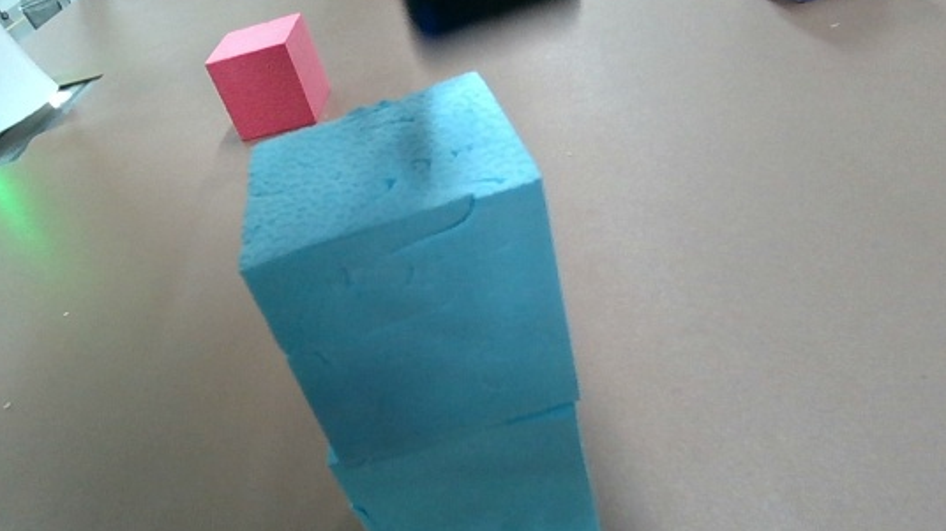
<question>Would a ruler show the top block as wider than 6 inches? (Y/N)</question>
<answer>N</answer>
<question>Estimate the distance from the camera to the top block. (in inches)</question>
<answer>5.3</answer>
